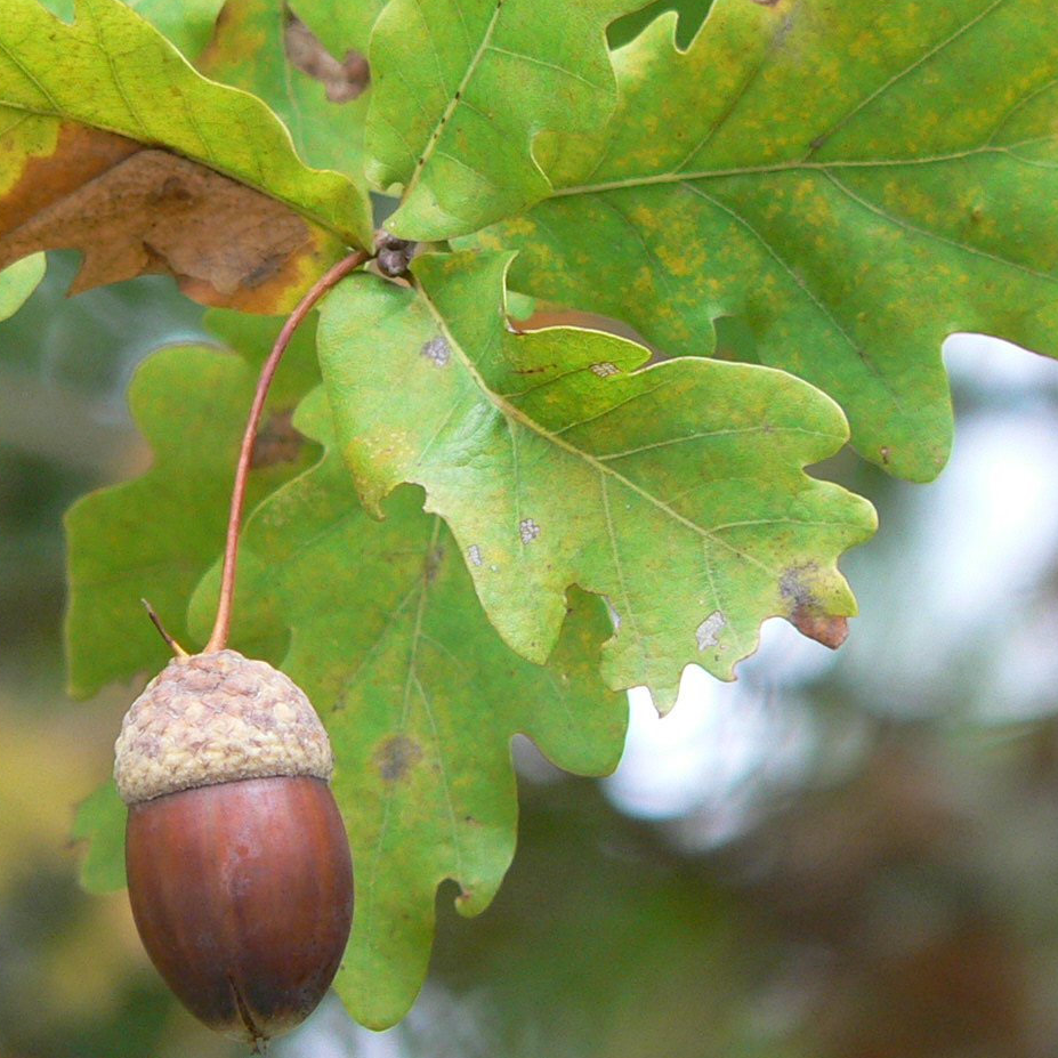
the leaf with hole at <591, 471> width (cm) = 2.6
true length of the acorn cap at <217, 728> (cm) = 1.7
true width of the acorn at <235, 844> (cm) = 1.7
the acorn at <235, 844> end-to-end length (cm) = 3.2
